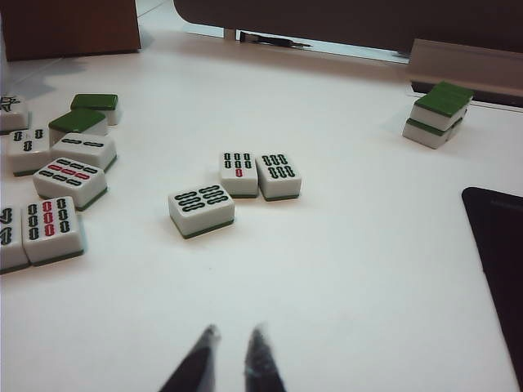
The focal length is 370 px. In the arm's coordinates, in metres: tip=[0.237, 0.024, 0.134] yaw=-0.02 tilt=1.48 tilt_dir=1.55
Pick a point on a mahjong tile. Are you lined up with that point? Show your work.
Mahjong tile: pixel (200, 210)
Where the gripper would land if lowered straight down: below the image
Offset right in the image ≈ -0.040 m
Offset up in the image ≈ 0.174 m
Image right, in the arm's axes = (cos(yaw), sin(yaw)) = (cos(-0.02), sin(-0.02)) = (1.000, -0.020)
Image up, in the arm's axes = (-sin(yaw), cos(yaw)) = (0.020, 1.000)
Move = offset right * image right + offset up * image up = -0.040 * (1.000, -0.020) + 0.174 * (0.020, 1.000) = (-0.037, 0.175) m
New position = tip + move = (0.237, 0.024) + (-0.037, 0.175) = (0.200, 0.199) m
Length of the move = sqrt((-0.037)^2 + 0.175^2) = 0.179 m
Lined up (within 0.02 m)? 0.179 >= 0.02, so no
